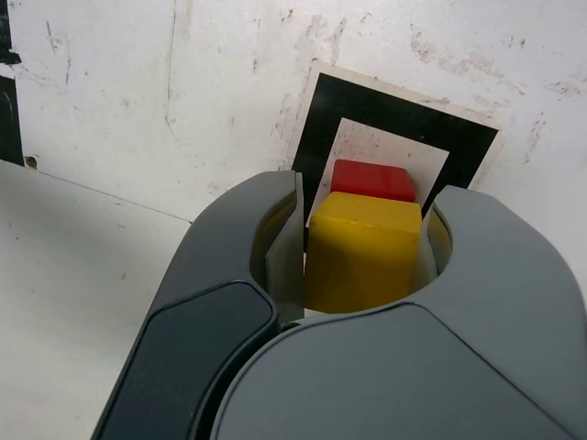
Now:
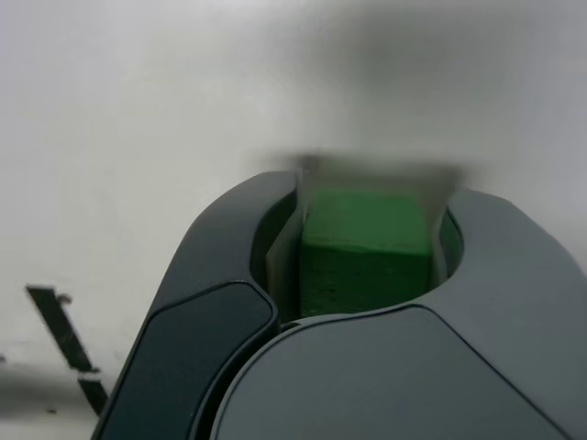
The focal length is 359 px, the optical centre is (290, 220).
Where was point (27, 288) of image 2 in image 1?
out of view
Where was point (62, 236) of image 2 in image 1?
out of view
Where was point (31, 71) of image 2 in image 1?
out of view
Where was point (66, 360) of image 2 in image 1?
out of view
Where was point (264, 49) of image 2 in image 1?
out of view
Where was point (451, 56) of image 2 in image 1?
out of view
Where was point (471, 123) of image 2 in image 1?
out of view
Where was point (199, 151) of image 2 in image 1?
out of view
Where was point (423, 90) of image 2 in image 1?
out of view
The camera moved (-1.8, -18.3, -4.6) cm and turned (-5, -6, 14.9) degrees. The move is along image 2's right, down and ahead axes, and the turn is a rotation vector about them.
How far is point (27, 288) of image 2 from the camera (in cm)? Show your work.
Match in image 1: out of view, so can't triangulate
Estimated depth: about 21.5 cm
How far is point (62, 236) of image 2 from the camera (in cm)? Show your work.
Match in image 1: out of view, so can't triangulate
Estimated depth: about 18.9 cm
